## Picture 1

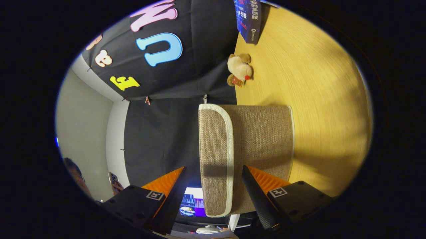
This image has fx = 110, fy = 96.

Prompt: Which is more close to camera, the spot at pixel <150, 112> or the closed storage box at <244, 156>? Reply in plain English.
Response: Comparing the spot at pixel <150, 112> and the closed storage box at <244, 156>, the smaller distance from the camera belongs to the closed storage box at <244, 156>.

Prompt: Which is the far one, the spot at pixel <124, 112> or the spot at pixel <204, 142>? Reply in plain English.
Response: Between the spot at pixel <124, 112> and the spot at pixel <204, 142>, the more distant from the lens is the spot at pixel <124, 112>.

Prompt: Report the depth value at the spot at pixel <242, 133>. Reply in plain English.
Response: The spot at pixel <242, 133> has a depth from the camera of 6.6 in.

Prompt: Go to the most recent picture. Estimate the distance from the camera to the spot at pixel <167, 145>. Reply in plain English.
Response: The z-distance from the camera to the spot at pixel <167, 145> is 39.6 in.

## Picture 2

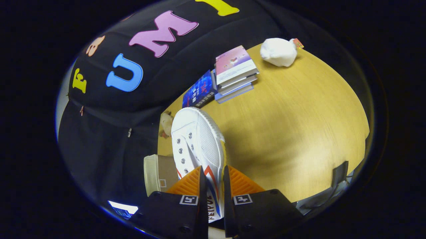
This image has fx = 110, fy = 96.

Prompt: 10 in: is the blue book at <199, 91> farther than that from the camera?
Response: Yes

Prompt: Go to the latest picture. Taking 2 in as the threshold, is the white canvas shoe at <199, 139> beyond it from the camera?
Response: Yes

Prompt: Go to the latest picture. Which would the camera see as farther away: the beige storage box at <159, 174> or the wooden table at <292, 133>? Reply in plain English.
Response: From the camera's viewpoint, the farther of the beige storage box at <159, 174> and the wooden table at <292, 133> is the beige storage box.

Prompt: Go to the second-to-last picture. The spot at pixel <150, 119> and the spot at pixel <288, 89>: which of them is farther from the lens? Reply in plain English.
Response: Looking at the spot at pixel <150, 119> and the spot at pixel <288, 89>, the one further back is the spot at pixel <150, 119>.

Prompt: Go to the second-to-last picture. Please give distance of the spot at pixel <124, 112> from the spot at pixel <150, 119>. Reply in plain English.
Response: The estimated distance from the spot at pixel <150, 119> to the spot at pixel <124, 112> is 28.7 in.

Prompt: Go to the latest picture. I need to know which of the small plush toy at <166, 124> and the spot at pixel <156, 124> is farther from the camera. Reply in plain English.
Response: Checking the small plush toy at <166, 124> against the spot at pixel <156, 124>, the farther from the camera turns out to be the spot at pixel <156, 124>.

